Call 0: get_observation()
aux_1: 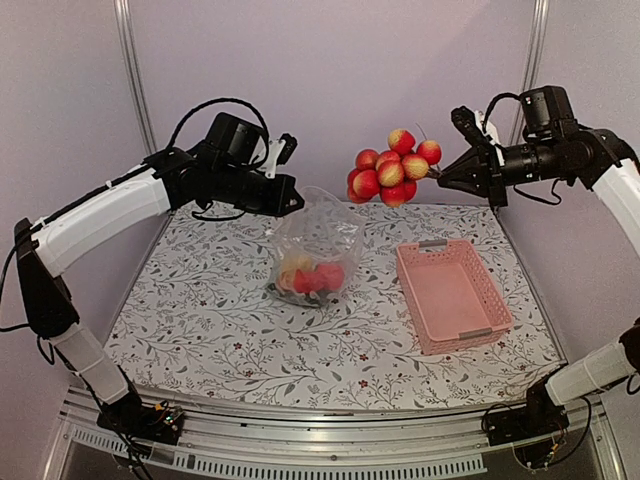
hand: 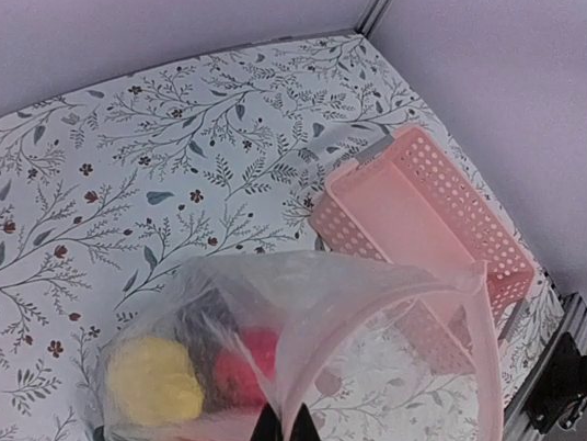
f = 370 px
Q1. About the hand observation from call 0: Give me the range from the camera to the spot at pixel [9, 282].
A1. 12.4in, roughly.

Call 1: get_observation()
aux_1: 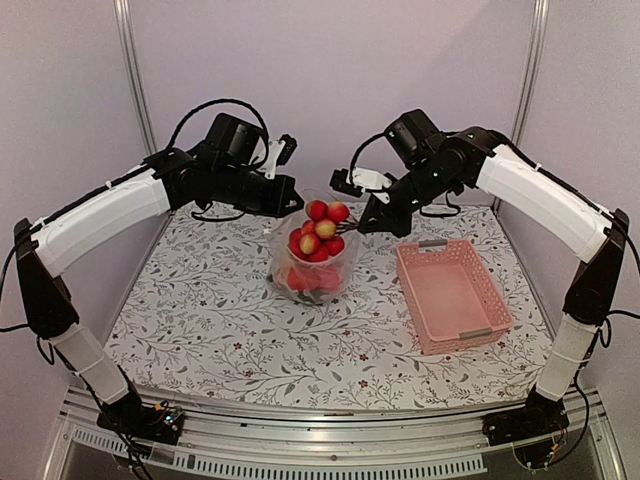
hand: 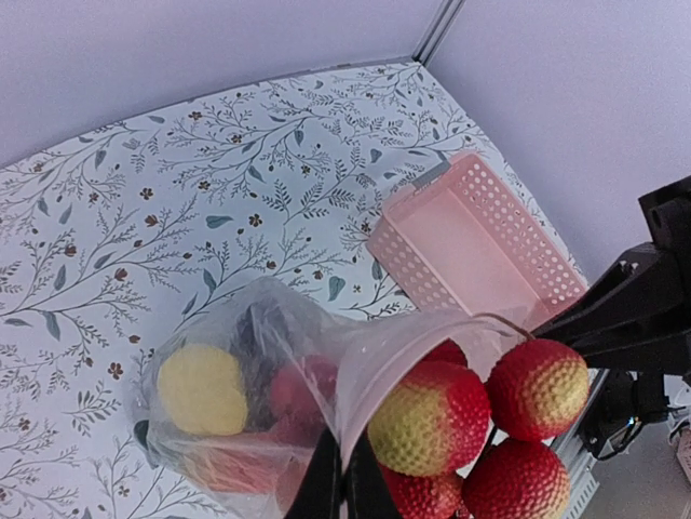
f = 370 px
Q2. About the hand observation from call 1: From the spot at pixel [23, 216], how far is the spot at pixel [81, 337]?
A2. Roughly 7.2in in a straight line.

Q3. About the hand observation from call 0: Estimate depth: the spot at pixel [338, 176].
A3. Its depth is about 16.2in.

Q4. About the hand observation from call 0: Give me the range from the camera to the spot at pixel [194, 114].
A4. The spot at pixel [194, 114] sits about 19.2in away.

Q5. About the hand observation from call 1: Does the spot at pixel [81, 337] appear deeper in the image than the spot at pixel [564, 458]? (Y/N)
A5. N

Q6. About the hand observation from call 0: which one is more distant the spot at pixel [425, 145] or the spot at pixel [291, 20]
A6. I'd go with the spot at pixel [291, 20].

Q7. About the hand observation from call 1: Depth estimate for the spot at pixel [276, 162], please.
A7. 19.0in, roughly.

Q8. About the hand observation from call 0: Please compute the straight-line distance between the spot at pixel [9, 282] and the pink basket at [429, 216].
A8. Close to 22.1in.

